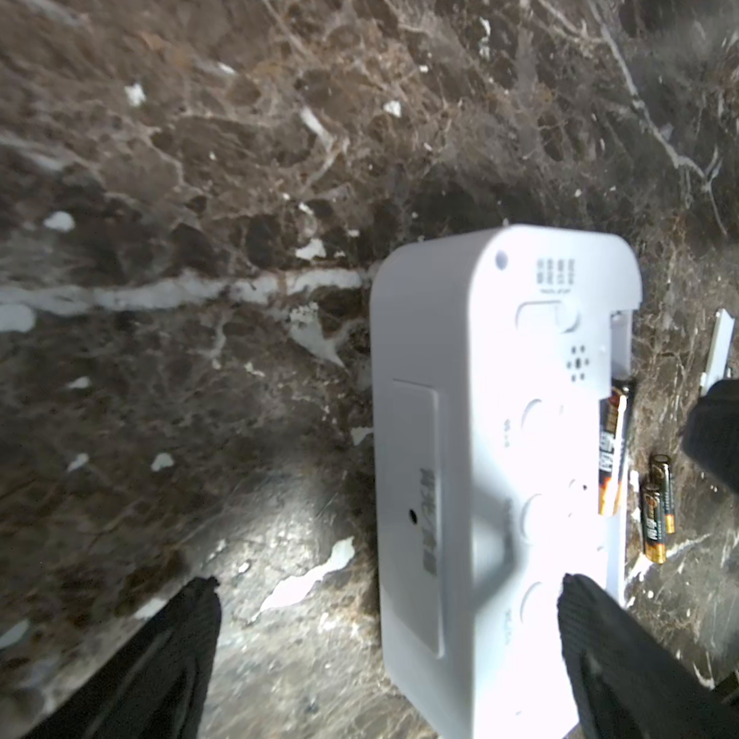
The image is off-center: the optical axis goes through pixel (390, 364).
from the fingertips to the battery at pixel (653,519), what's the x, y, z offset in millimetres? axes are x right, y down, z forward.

[152, 34, 137]

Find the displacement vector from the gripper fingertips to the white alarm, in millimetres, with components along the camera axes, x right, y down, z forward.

[27, -60, -2]

